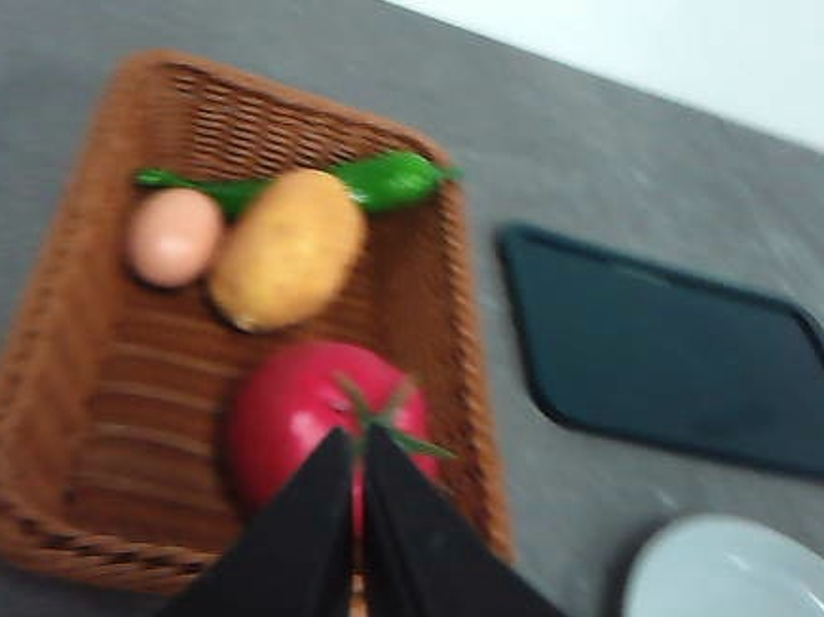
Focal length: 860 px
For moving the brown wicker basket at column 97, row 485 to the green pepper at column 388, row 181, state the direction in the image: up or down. up
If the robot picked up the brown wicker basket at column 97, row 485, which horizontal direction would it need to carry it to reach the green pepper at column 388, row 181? right
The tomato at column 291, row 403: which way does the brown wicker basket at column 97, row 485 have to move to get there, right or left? right
